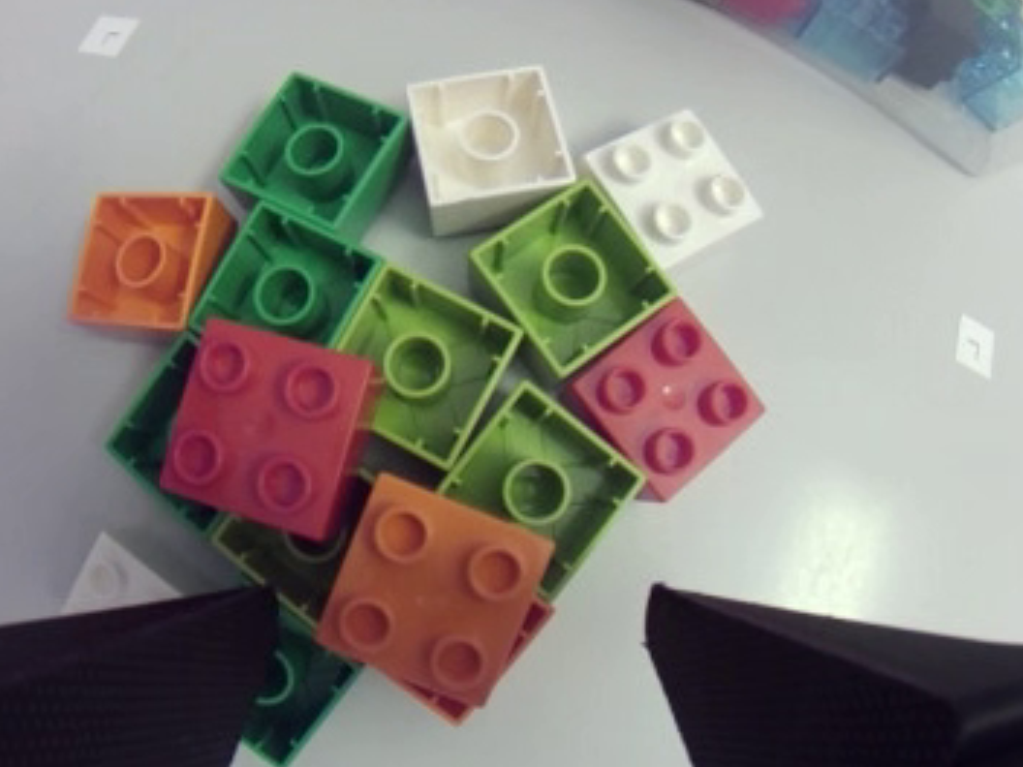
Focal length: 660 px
Input: If the red brick located at column 265, row 425 were nudged away from the picture's centre line, which way would it travel, right or left?
Output: left
Input: A graduated filter darkens the photo progressively toward its bottom edge. Which of the orange brick located at column 434, row 588 or the red brick located at column 265, row 425 gets darkened more?
Output: the orange brick
Input: Suppose the red brick located at column 265, row 425 is dragged straight away from the orange brick located at column 434, row 588. Which way does it move in the camera's view, right or left?
Output: left
